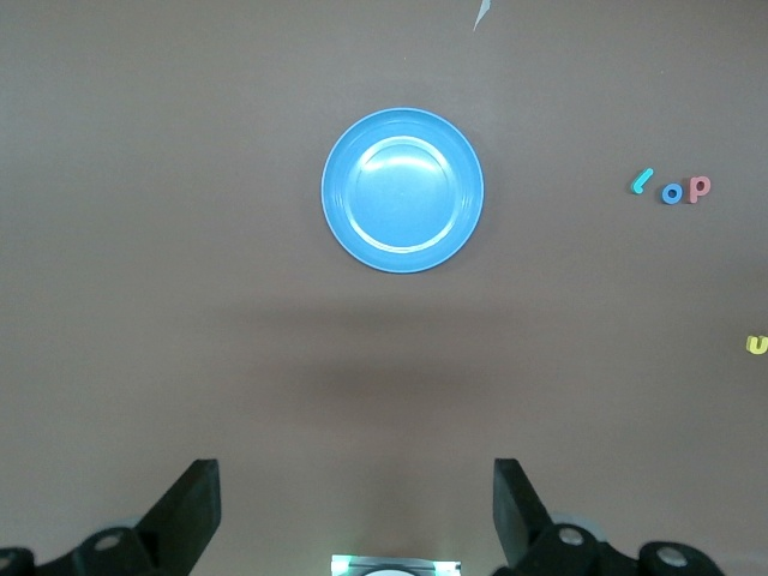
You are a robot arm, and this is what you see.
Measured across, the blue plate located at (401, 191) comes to 0.197 metres.
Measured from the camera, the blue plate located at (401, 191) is 0.582 metres away.
